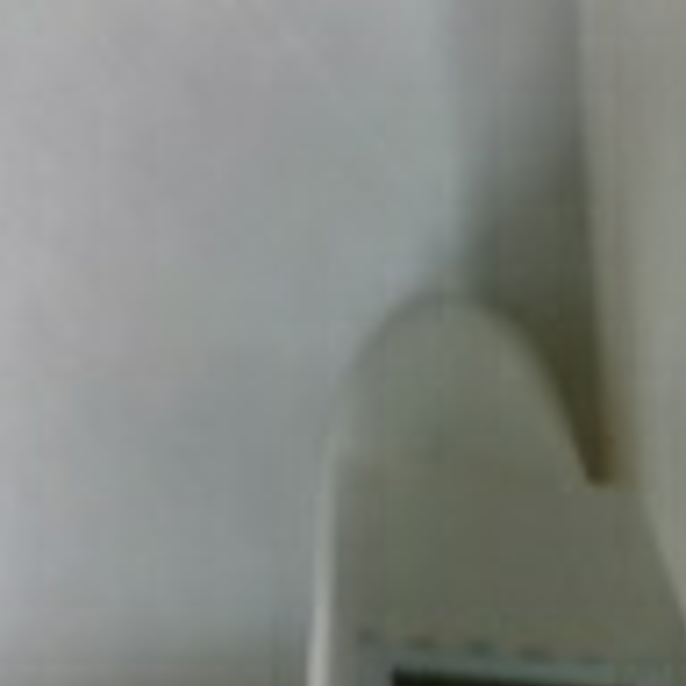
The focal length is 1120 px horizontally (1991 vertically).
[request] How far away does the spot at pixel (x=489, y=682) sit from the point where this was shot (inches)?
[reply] 3.1 inches
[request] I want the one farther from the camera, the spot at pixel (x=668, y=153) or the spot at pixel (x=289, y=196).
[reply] the spot at pixel (x=289, y=196)
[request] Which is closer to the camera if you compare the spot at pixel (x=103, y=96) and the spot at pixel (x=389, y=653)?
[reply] the spot at pixel (x=389, y=653)
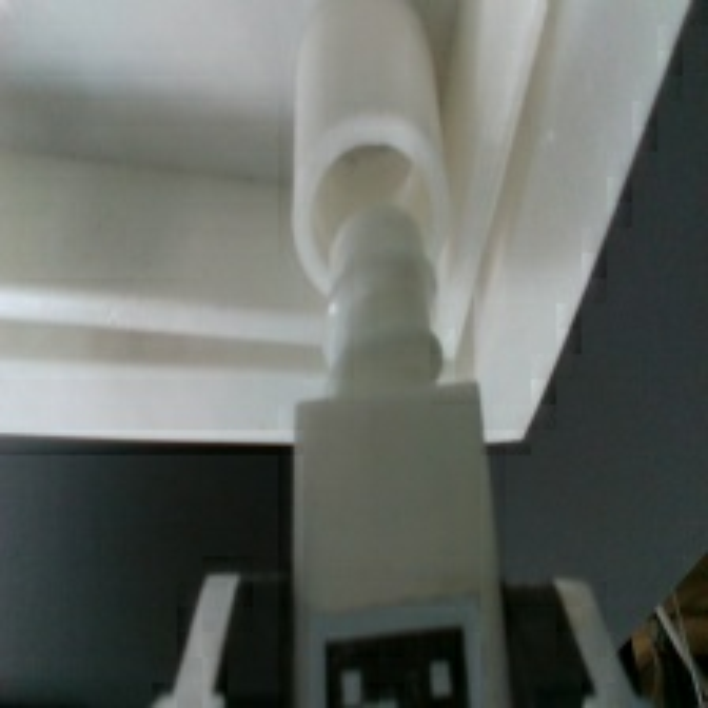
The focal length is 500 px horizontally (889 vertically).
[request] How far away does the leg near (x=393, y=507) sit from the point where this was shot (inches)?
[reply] 3.0 inches
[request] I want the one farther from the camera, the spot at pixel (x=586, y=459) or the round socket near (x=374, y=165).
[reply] the spot at pixel (x=586, y=459)
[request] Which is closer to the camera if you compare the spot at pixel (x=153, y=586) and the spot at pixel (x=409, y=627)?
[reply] the spot at pixel (x=409, y=627)
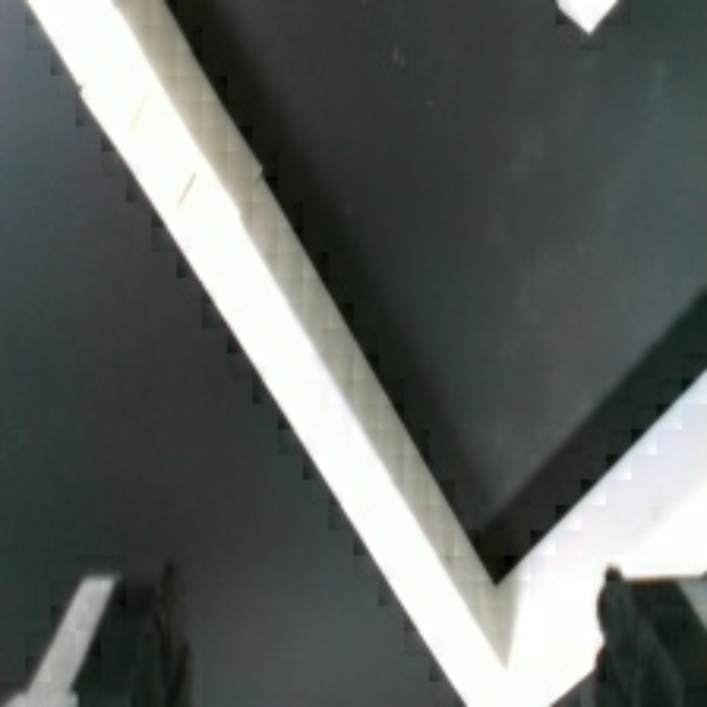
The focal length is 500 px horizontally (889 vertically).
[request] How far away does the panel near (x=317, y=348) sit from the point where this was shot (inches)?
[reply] 7.0 inches
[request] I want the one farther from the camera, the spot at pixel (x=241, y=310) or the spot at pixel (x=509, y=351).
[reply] the spot at pixel (x=509, y=351)
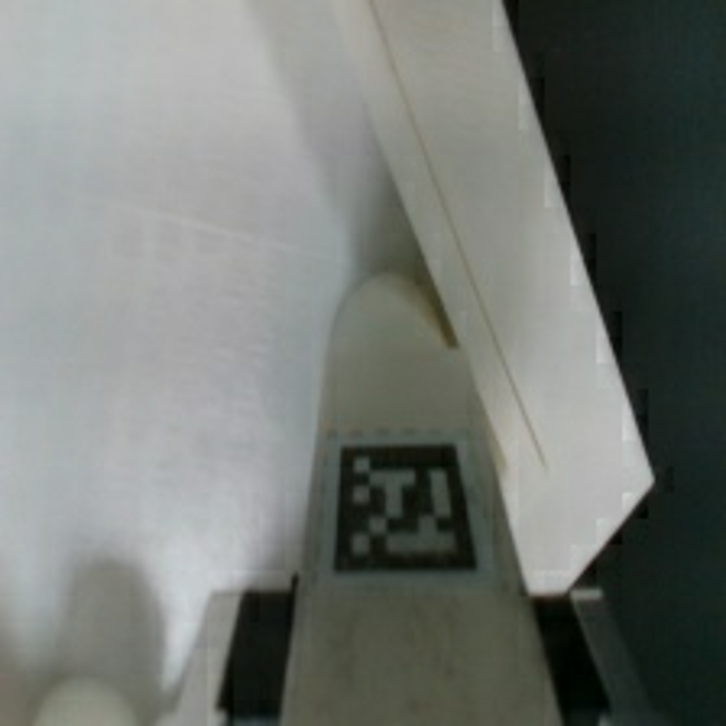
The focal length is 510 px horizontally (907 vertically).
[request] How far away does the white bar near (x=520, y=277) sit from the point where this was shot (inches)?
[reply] 4.4 inches
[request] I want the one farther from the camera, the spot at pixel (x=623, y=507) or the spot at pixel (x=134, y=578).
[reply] the spot at pixel (x=134, y=578)
